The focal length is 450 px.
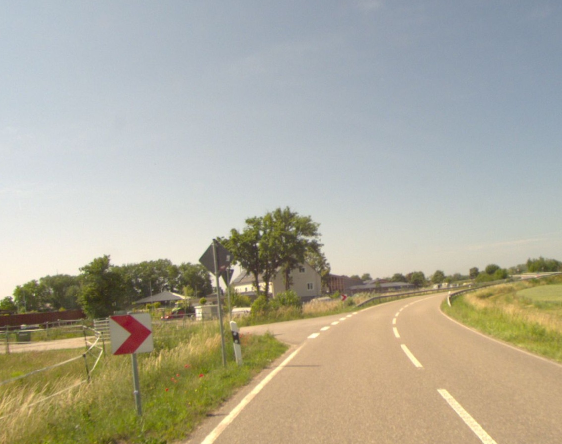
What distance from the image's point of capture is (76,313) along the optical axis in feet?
181

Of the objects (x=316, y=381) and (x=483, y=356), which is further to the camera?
(x=483, y=356)

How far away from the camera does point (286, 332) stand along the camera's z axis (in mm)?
19580

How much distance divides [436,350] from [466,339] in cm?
292

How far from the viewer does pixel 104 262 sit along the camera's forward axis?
5515 centimetres

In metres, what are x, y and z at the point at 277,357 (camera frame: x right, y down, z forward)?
(-0.02, 3.38, 11.06)

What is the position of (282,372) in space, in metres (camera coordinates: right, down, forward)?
(0.09, 3.13, 9.22)

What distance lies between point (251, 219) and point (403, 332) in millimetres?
56476

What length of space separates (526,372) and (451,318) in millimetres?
15794

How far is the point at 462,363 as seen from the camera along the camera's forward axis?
9.31m

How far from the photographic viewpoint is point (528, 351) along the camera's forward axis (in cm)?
1052

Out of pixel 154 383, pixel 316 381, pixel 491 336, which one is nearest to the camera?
pixel 316 381

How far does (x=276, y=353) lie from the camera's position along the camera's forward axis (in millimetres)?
11730

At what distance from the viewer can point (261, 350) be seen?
12.5 metres

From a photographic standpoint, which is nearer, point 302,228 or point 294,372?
point 294,372

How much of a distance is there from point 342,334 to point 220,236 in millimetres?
56344

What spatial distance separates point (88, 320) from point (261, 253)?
27.7 meters

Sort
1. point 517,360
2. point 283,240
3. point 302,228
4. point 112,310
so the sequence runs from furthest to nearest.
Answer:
1. point 302,228
2. point 283,240
3. point 112,310
4. point 517,360

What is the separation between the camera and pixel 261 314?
96.2 ft

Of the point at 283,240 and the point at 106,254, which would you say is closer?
the point at 106,254

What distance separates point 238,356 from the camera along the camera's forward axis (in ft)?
36.1

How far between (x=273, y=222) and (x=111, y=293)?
27179 mm

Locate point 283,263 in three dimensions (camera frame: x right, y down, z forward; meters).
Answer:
(0.91, 6.51, 71.79)
